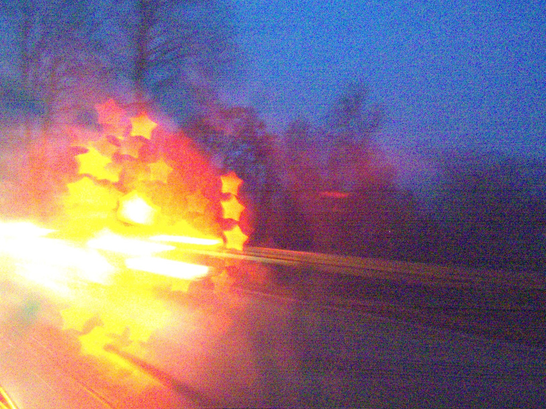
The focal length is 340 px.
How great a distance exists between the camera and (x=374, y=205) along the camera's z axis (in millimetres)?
39649

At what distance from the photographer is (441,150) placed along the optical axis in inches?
1107

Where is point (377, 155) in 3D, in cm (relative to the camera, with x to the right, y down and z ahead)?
(1246, -568, 4160)

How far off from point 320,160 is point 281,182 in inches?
272

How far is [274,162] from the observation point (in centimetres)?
4800

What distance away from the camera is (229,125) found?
2.23 meters

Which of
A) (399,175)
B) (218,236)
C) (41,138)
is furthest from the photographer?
(399,175)

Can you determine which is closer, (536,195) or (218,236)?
(218,236)

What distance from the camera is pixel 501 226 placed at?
2865 centimetres

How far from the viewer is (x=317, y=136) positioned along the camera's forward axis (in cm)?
5017

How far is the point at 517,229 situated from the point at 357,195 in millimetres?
19597

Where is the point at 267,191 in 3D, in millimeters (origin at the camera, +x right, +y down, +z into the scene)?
(-819, -2030, 52965)

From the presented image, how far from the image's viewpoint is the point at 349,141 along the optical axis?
42.3m

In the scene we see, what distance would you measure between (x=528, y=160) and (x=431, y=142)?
60.3ft

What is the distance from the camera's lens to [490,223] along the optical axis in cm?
2758

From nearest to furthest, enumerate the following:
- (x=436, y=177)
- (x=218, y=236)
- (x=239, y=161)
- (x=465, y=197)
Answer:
(x=218, y=236) → (x=465, y=197) → (x=436, y=177) → (x=239, y=161)

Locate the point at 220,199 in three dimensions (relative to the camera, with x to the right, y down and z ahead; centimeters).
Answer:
(-799, -72, 5148)

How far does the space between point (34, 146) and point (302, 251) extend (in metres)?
24.2

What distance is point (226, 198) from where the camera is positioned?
5174cm

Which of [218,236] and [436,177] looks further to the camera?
[436,177]

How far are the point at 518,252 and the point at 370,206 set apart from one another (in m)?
16.9

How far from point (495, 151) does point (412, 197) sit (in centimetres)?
3554

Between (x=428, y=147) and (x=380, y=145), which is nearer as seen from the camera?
(x=428, y=147)
